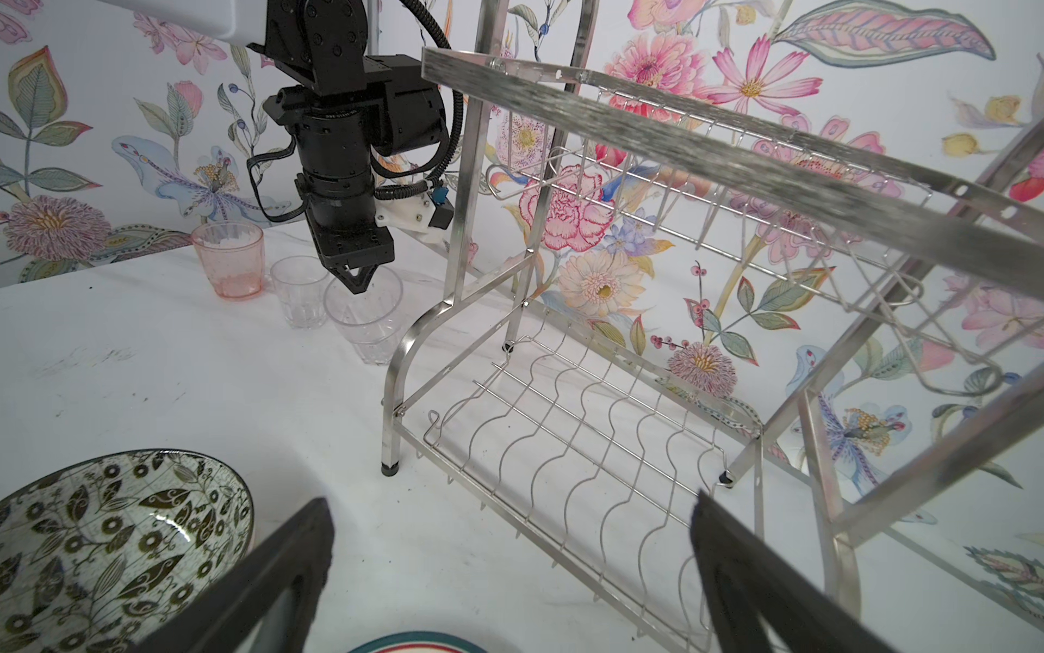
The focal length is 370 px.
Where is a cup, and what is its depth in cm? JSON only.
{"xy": [241, 273], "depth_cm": 46.4}
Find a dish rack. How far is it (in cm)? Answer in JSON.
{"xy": [571, 431], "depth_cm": 44.1}
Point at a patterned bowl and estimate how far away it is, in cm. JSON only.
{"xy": [125, 531], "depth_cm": 22.8}
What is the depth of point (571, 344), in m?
0.574
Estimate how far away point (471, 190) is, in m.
0.270
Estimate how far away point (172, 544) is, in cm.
23.6
